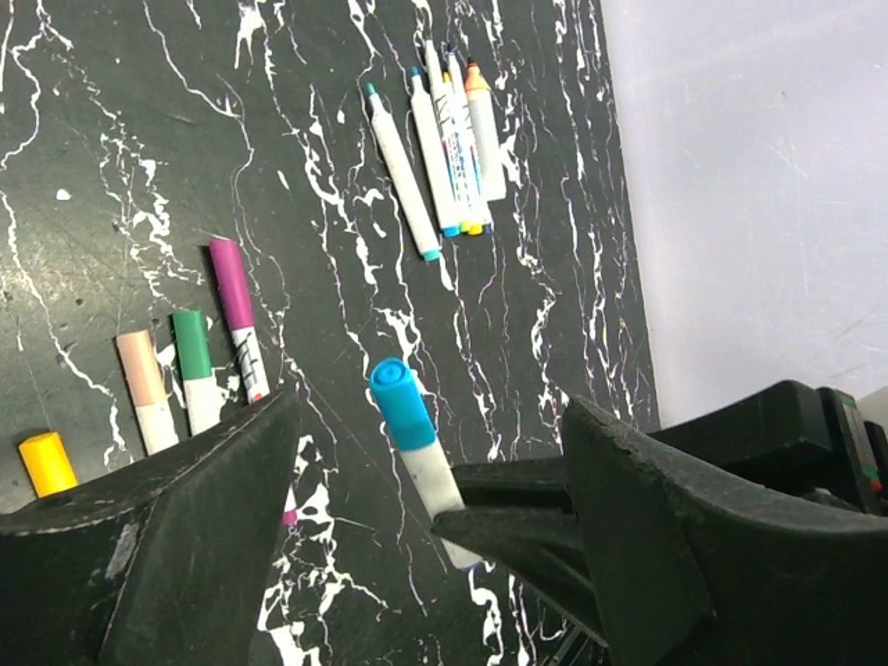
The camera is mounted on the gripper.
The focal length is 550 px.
Is the gripper going to be short of the teal cap at (189, 322) even after moving 4 cm in the direction it points? Answer yes or no. Answer: yes
How far from the tips of my gripper is the yellow-capped pen at (45, 457)? I need it in centimeters. Answer: 14.8 cm
how much to nudge the hand left or right for the blue cap at (393, 387)
I need it in centimeters. Answer: left 1.0 cm
